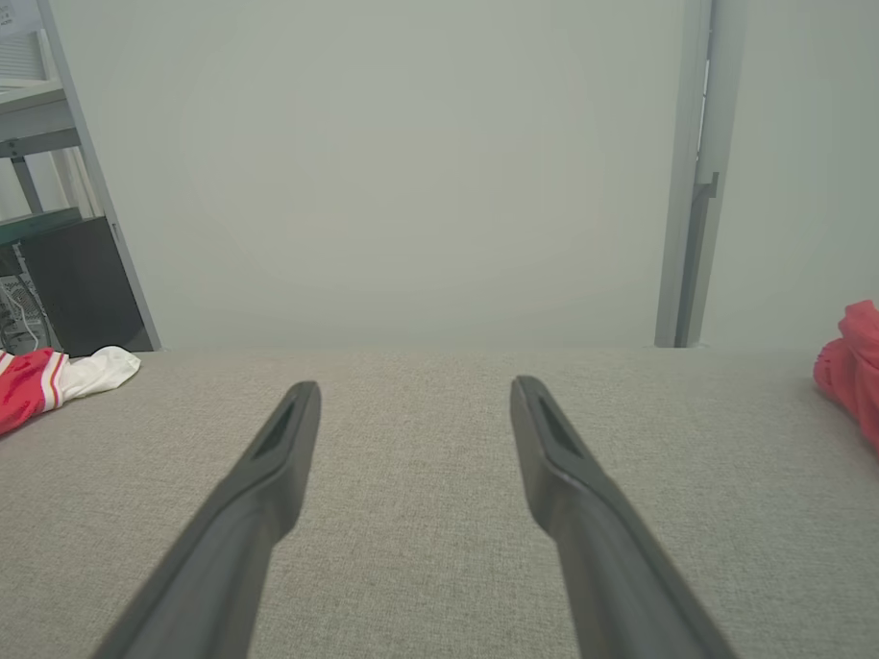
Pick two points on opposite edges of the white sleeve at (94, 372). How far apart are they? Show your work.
Real size ≈ 8.8 cm
Endpoints: (58, 387), (136, 357)
Apparent size = √((136 − 58)² + (387 − 357)²) = 84 px
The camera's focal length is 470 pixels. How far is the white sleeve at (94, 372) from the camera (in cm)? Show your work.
Distance from the camera = focal length × real size ÷ apparent size = 470 × 8.8 ÷ 84 = 49.2 cm
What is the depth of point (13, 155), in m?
1.499
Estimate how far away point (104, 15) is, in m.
0.733
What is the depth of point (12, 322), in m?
1.337
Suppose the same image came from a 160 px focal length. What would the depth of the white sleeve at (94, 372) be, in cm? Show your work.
Distance from the camera = focal length × real size ÷ apparent size = 160 × 8.8 ÷ 84 = 16.8 cm
